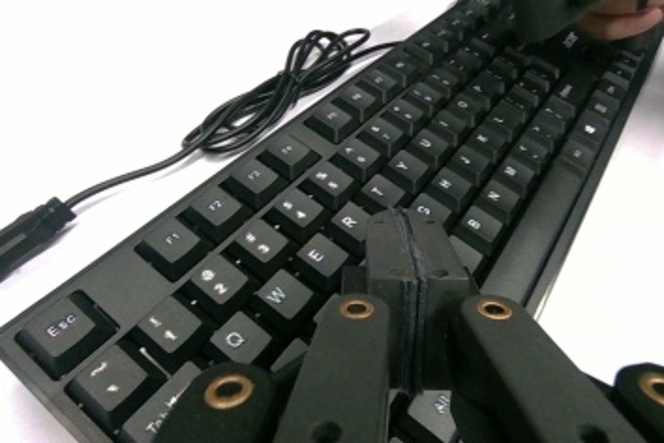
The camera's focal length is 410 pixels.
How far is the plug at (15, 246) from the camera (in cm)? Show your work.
Real size ≈ 1.2 cm
Opposite edges: (5, 230), (23, 260)
Size in pixels = √((23 − 5)² + (260 − 230)²) = 35 px
Depth = focal length × real size ÷ size in pixels = 410 × 1.2 ÷ 35 = 14.1 cm
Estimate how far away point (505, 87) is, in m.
0.223
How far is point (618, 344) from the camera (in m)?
0.159
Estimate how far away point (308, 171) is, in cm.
16.5
